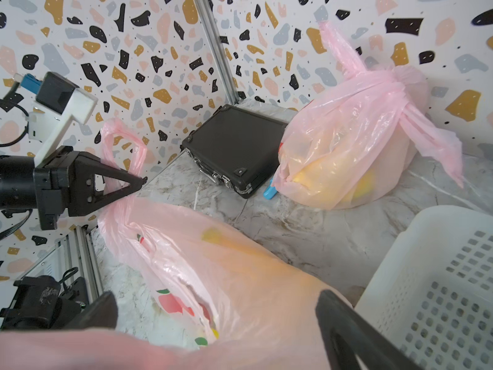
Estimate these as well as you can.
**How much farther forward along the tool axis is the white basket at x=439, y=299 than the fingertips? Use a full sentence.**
The remaining forward travel before the fingers are even with the white basket at x=439, y=299 is 12.1 centimetres.

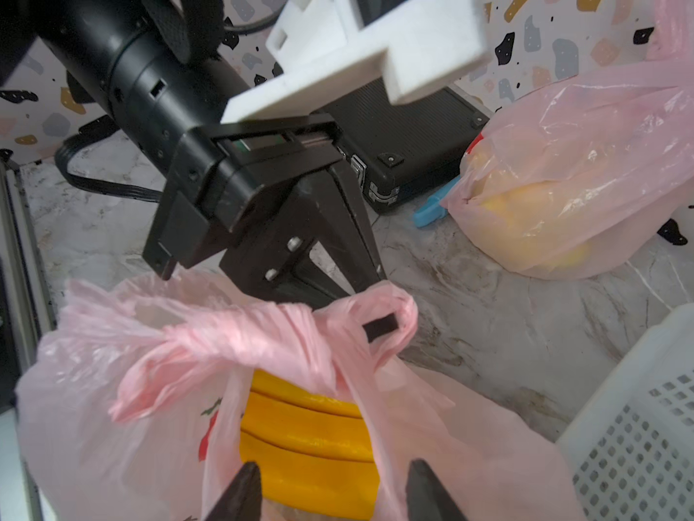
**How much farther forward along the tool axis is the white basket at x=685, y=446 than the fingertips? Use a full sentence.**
The remaining forward travel before the fingers are even with the white basket at x=685, y=446 is 15.3 centimetres.

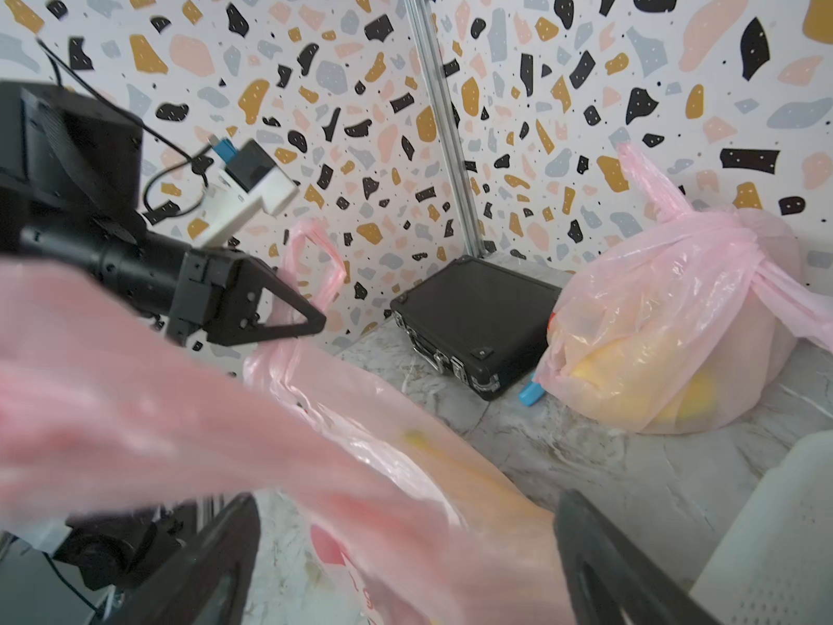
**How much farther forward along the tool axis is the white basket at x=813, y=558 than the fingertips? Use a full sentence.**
The remaining forward travel before the fingers are even with the white basket at x=813, y=558 is 7.9 centimetres.

